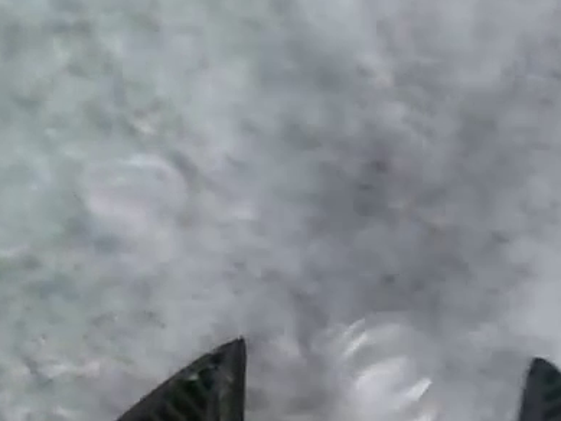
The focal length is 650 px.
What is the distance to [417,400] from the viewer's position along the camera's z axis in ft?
0.484

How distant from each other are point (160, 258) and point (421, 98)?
0.057 meters

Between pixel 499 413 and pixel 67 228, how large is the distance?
109 millimetres

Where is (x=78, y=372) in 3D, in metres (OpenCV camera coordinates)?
(-0.039, 0.032, 0.128)

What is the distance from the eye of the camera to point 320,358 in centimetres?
13.8

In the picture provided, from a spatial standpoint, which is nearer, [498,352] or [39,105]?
[39,105]

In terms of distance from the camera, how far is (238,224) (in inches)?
4.87

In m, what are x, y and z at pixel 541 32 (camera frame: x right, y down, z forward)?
(0.049, -0.033, 0.122)

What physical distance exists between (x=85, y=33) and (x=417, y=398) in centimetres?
10.3

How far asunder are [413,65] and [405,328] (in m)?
0.056

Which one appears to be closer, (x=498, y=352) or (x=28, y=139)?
(x=28, y=139)

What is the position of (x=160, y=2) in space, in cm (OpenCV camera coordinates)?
(-1.9, -3.3, 10.7)

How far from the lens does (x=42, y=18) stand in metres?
0.104

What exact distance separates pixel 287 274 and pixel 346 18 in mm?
49

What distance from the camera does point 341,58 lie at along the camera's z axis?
116 mm

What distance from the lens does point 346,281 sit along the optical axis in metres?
0.133

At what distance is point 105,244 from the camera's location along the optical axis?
0.393ft

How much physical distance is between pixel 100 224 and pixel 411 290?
0.212ft

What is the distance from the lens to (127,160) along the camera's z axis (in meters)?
0.115

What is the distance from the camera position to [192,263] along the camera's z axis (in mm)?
125
